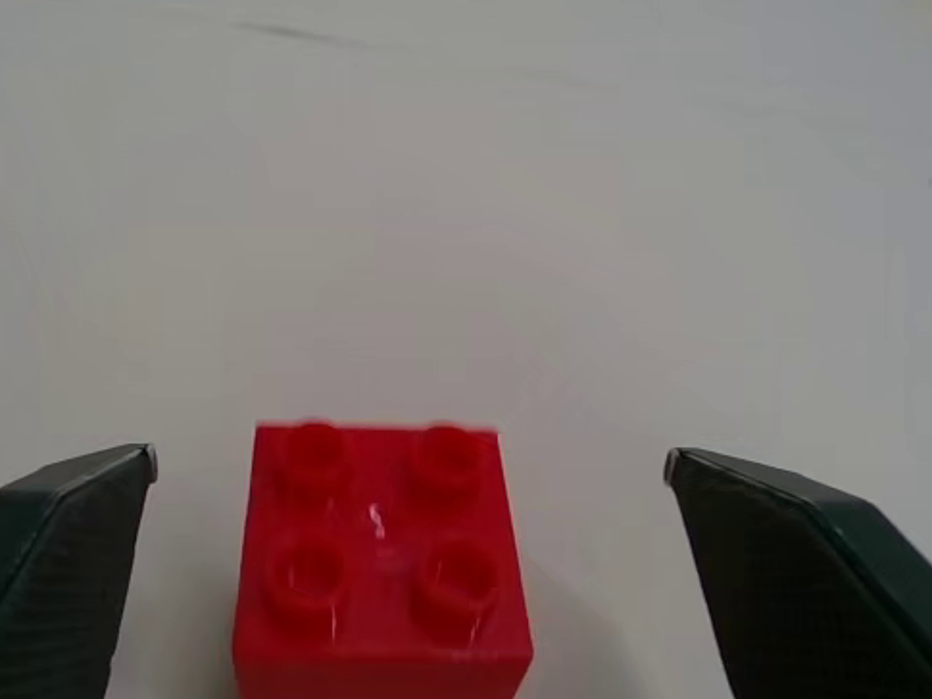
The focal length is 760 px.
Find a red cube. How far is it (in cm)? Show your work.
Location: (385, 642)
Endpoints: (239, 594), (524, 598)
Size in the image = √((524 - 239)² + (598 - 594)²) = 285 px
Actual size ≈ 3.2 cm
Distance = focal length · actual size / size in the image = 760 · 3.2 / 285 = 8.5 cm
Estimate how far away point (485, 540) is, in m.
0.09
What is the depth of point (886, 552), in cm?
6.5
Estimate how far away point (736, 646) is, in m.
0.08
